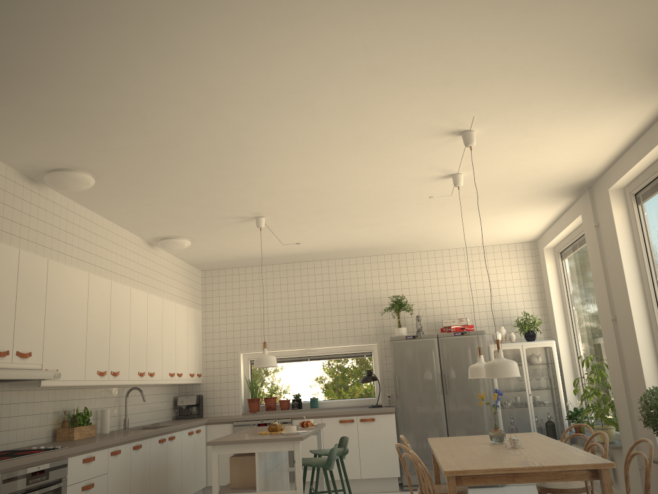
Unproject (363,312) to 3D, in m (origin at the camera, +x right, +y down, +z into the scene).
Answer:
(0.46, 0.92, 7.57)

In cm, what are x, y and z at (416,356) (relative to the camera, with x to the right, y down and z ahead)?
(105, 137, 685)

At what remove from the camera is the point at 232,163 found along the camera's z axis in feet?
14.0

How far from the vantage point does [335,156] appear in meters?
4.27

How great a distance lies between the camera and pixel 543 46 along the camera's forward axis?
2993 millimetres

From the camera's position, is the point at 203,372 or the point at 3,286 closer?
the point at 3,286

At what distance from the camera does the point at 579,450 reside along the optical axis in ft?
11.6

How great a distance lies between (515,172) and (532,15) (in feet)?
7.47

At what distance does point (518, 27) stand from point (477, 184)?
2393 mm

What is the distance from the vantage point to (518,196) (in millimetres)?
5532

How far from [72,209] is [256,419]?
133 inches

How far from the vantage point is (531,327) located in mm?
6910

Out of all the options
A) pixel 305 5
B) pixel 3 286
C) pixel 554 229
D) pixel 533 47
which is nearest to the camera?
pixel 305 5

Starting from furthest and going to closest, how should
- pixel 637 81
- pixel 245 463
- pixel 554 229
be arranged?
pixel 554 229
pixel 245 463
pixel 637 81

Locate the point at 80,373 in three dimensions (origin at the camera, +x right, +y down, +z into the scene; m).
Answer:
(-2.05, 1.08, 4.71)

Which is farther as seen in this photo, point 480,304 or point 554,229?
point 480,304

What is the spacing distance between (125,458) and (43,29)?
3.65 meters

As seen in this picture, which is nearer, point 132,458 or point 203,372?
point 132,458

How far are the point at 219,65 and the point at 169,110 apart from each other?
60cm

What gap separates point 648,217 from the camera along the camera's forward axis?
4.68m

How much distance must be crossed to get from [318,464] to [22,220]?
294cm

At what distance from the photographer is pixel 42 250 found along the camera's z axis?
4356mm

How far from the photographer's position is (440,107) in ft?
11.8
